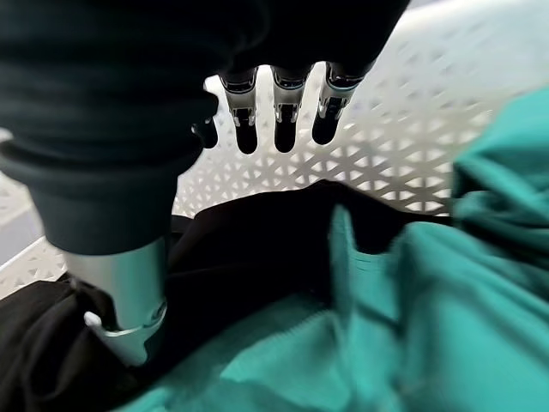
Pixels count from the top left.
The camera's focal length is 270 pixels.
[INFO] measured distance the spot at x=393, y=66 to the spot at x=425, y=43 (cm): 2.1
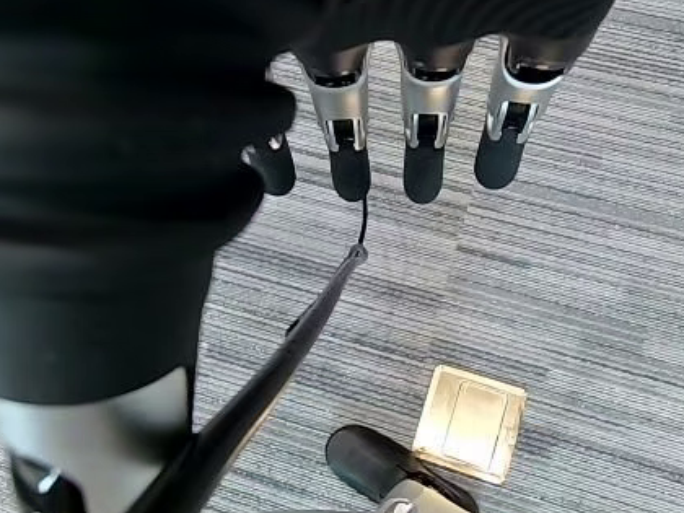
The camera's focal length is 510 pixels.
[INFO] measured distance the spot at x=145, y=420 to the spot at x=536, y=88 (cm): 11.9
